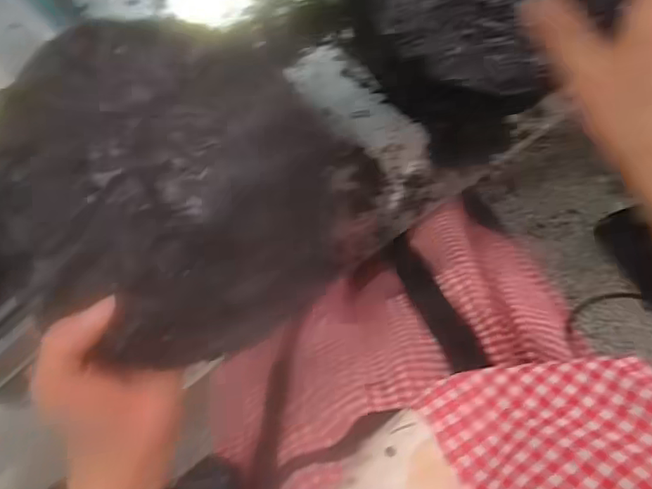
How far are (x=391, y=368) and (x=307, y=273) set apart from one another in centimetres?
22.3

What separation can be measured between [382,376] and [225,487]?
12.4 cm

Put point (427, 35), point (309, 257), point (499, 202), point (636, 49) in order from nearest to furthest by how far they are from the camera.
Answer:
point (636, 49)
point (427, 35)
point (309, 257)
point (499, 202)

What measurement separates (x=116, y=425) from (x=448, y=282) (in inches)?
11.18

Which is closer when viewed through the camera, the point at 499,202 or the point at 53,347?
the point at 53,347

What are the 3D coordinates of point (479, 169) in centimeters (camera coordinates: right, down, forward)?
(16.7, -8.3, 58.0)

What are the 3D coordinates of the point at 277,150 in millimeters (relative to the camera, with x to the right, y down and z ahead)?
(-49, -100, 572)

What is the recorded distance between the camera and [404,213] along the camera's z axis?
0.596 metres

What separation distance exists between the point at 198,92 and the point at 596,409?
1.441ft

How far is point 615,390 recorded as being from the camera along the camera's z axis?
256 millimetres

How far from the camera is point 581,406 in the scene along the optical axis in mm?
260

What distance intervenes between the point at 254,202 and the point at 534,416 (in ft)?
1.254

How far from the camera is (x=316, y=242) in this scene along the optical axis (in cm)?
59.3

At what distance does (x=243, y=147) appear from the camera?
56.7 cm

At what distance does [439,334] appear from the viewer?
42.9 centimetres

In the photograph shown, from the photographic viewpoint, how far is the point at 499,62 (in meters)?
0.389

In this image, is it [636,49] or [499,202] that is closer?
[636,49]

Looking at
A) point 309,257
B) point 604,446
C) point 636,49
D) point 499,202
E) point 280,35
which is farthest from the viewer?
point 499,202

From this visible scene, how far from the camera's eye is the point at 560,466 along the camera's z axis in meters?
0.235

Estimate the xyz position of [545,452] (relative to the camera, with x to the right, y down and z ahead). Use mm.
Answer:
(96, 90, 244)

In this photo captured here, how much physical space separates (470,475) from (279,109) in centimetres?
40.7

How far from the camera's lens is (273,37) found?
542 mm

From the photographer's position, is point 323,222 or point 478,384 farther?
point 323,222
